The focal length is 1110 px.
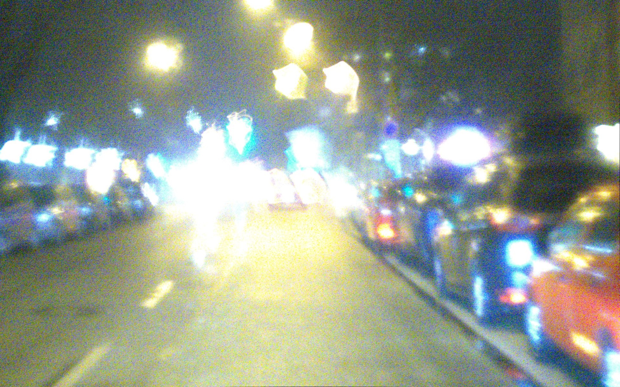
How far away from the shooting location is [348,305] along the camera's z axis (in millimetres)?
13276

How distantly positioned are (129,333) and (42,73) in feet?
108

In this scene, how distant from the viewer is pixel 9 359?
9.46 metres

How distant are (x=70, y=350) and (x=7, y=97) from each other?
31592 millimetres

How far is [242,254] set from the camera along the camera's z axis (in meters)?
20.7

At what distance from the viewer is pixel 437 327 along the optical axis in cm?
1126

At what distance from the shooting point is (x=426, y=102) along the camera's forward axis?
109 ft

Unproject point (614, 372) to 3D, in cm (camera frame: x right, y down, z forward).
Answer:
(174, 103, 629)

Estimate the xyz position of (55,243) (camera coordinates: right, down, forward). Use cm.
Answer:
(-584, 124, 2561)

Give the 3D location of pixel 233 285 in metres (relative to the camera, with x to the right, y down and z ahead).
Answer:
(-1.02, 1.32, 15.27)

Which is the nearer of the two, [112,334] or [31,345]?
[31,345]

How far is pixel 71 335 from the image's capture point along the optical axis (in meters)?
10.5

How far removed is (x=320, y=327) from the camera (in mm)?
11134

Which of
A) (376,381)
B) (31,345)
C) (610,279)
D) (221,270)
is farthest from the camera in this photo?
(221,270)

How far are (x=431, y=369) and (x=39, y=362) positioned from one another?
3189 millimetres

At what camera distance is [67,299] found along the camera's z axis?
13553 millimetres

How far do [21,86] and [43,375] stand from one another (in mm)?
32990

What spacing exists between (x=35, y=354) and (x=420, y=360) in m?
3.32

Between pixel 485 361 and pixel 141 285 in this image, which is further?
pixel 141 285

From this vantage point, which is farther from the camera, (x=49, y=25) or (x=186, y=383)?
(x=49, y=25)

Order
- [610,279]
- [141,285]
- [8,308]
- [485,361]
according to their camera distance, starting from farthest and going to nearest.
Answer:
1. [141,285]
2. [8,308]
3. [485,361]
4. [610,279]

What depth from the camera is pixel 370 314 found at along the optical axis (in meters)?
12.5

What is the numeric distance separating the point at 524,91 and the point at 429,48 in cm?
472
